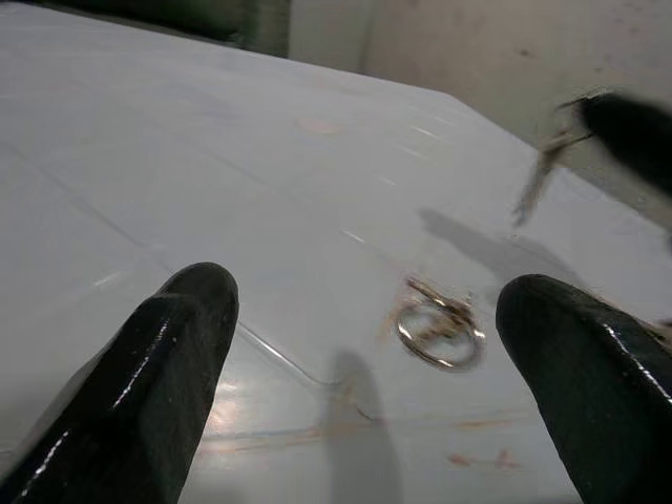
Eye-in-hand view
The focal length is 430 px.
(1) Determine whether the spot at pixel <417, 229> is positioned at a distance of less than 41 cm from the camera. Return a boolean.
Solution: true
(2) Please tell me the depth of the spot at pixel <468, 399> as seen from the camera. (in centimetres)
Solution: 17.2
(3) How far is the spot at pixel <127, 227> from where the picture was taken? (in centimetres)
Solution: 21.9
